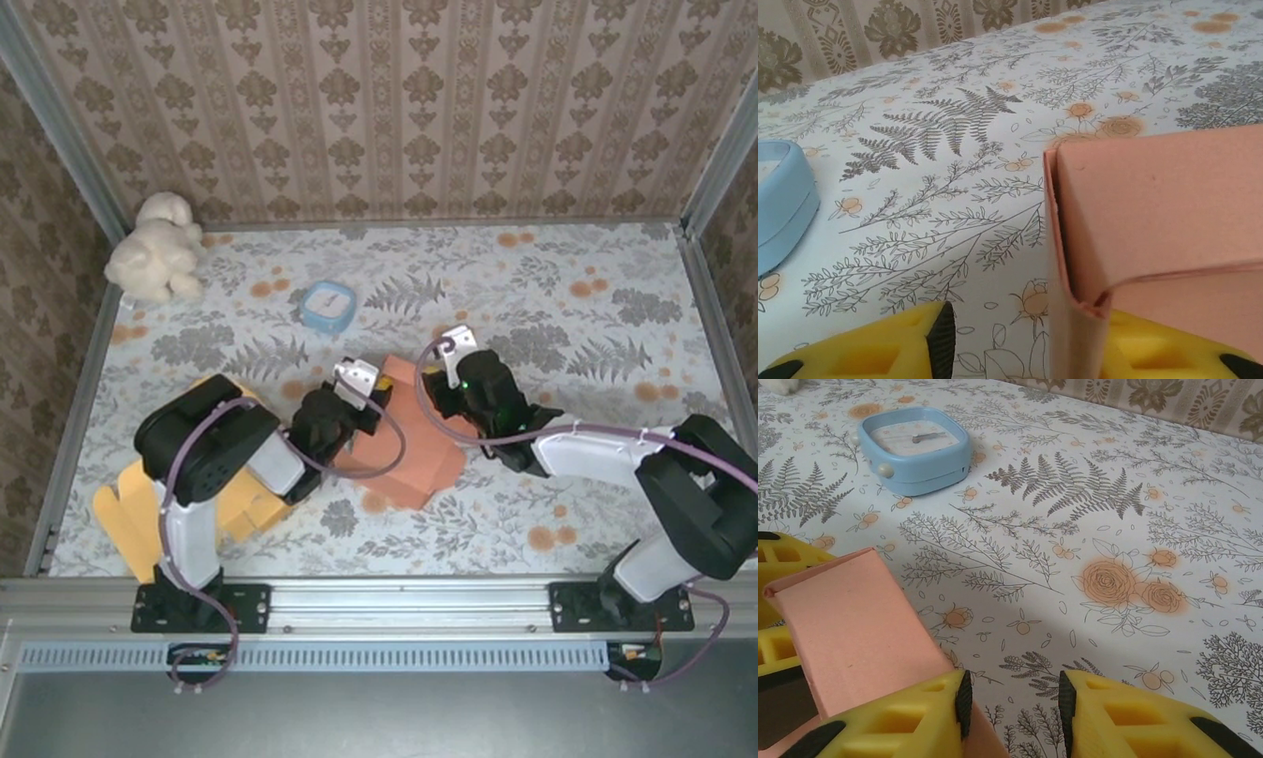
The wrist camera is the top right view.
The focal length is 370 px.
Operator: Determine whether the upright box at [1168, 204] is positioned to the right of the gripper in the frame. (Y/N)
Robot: Y.
